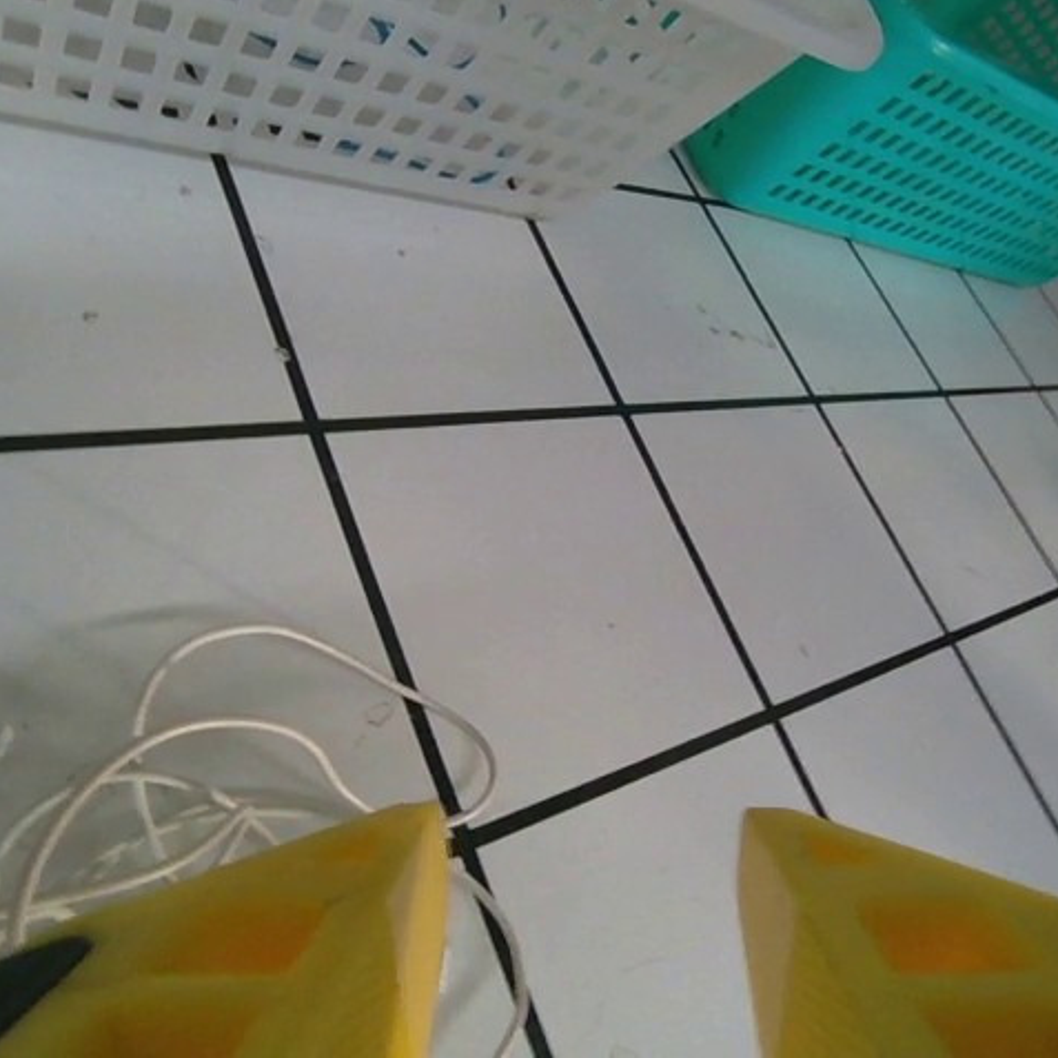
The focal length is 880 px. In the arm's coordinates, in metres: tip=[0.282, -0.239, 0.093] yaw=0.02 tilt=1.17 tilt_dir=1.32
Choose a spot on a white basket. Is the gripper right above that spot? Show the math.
White basket: at (515, 103)
Going straight down, the gripper lands at: (326, 970)
Offset right in the image ~ -0.005 m (as if seen from straight overhead; perspective puts the point's pixel right of the landing spot)
Offset up in the image ~ 0.191 m
Image right, in the arm's axes = (cos(yaw), sin(yaw)) = (cos(0.02), sin(0.02)) = (1.000, 0.020)
Image up, in the arm's axes = (-sin(yaw), cos(yaw)) = (-0.020, 1.000)
Move = offset right * image right + offset up * image up = -0.005 * (1.000, 0.020) + 0.191 * (-0.020, 1.000) = (-0.009, 0.191) m
New position = tip + move = (0.282, -0.239) + (-0.009, 0.191) = (0.273, -0.048) m
Length of the move = sqrt((-0.009)**2 + 0.191**2) = 0.191 m
Lined up (within 0.02 m)? 0.191 >= 0.02, so no
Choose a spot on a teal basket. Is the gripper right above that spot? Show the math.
Teal basket: at (1012, 147)
Going straight down, the gripper lands at: (326, 970)
Offset right in the image ~ 0.201 m
Offset up in the image ~ 0.311 m
Image right, in the arm's axes = (cos(yaw), sin(yaw)) = (cos(0.02), sin(0.02)) = (1.000, 0.020)
Image up, in the arm's axes = (-sin(yaw), cos(yaw)) = (-0.020, 1.000)
Move = offset right * image right + offset up * image up = 0.201 * (1.000, 0.020) + 0.311 * (-0.020, 1.000) = (0.195, 0.315) m
New position = tip + move = (0.282, -0.239) + (0.195, 0.315) = (0.477, 0.076) m
Length of the move = sqrt(0.195**2 + 0.315**2) = 0.370 m
Lined up (within 0.02 m)? 0.370 >= 0.02, so no
